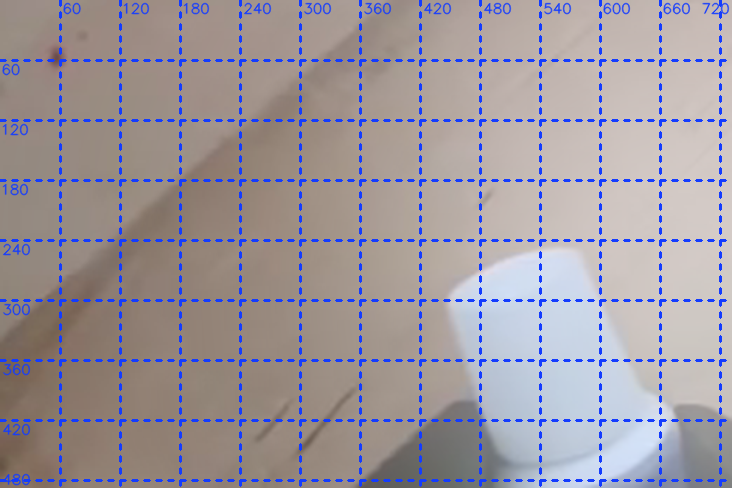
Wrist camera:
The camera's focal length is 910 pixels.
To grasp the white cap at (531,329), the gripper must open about 16 mm.
